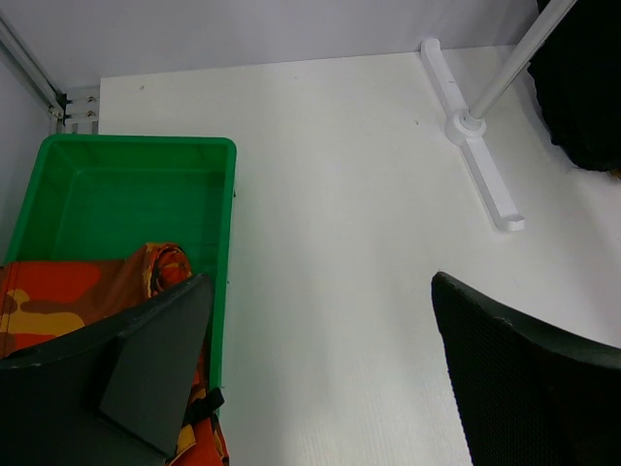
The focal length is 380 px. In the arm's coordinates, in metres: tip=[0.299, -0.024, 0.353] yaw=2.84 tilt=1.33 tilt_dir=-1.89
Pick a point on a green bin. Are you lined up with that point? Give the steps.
Green bin: at (126, 146)
Going straight down, the gripper lands at: (300, 374)
Error right in the picture ≈ -0.234 m
Error up in the picture ≈ 0.272 m
Picture right, in the arm's axes = (cos(yaw), sin(yaw)) = (cos(2.84), sin(2.84)) = (-0.955, 0.297)
Picture up, in the arm's axes = (-sin(yaw), cos(yaw)) = (-0.297, -0.955)
Move = error right × picture right + error up × picture up = -0.234 × (-0.955, 0.297) + 0.272 × (-0.297, -0.955) = (0.143, -0.329) m
Target = tip + move = (0.299, -0.024) + (0.143, -0.329) = (0.442, -0.353) m
Length of the move = √(0.143² + (-0.329)²) = 0.359 m
Lined up (within 0.02 m)? 0.359 ≥ 0.02, so no
